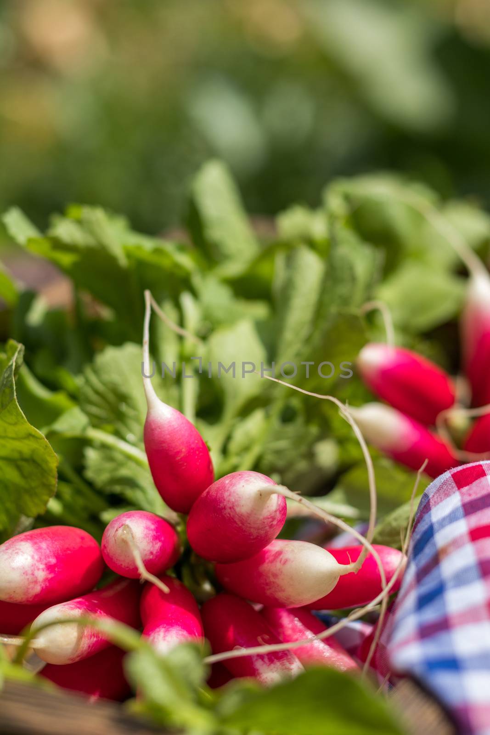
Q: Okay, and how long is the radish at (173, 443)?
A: 3.0 in.
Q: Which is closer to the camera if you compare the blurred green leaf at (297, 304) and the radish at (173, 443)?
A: The radish.
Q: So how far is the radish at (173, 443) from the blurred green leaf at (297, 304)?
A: 5.2 in.
